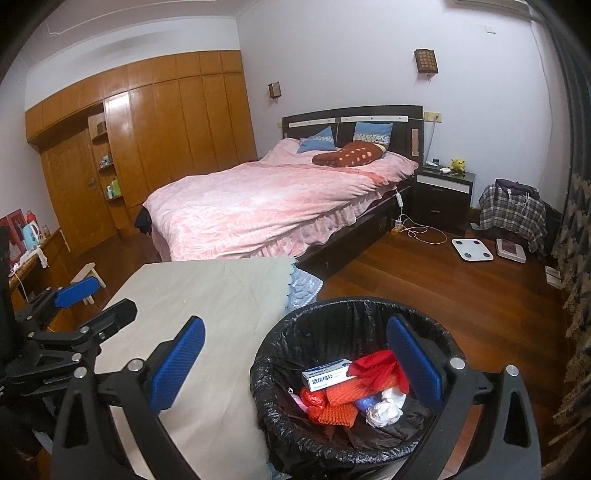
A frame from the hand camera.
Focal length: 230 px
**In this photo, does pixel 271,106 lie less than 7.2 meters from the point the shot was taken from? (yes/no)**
yes

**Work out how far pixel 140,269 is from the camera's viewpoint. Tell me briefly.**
Maybe 0.69 meters.

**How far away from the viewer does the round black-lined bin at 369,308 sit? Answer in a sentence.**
The camera is 0.43 meters from the round black-lined bin at 369,308.

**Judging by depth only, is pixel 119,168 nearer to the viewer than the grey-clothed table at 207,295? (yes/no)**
no

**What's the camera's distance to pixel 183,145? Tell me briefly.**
Roughly 2.78 meters from the viewpoint.

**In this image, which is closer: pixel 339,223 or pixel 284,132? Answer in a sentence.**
The closer one is pixel 339,223.

